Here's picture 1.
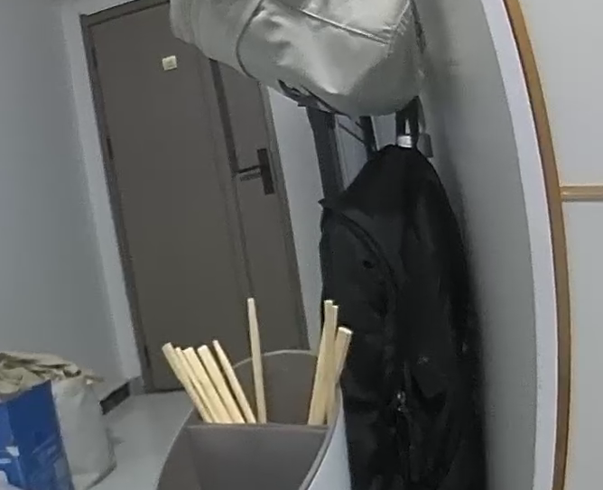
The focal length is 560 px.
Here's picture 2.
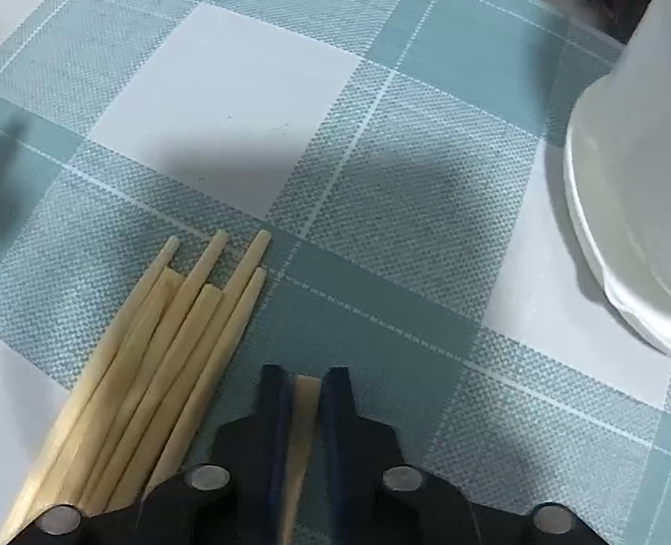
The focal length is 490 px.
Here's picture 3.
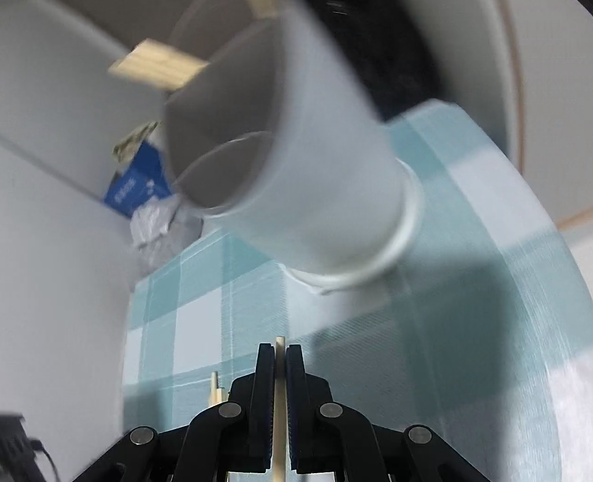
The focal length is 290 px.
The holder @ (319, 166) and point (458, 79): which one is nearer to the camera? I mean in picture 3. the holder @ (319, 166)
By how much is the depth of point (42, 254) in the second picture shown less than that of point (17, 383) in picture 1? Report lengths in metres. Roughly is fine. 1.3 m
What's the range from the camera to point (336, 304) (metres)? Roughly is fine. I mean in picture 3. 0.2 m
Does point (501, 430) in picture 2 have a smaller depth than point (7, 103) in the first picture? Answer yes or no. yes
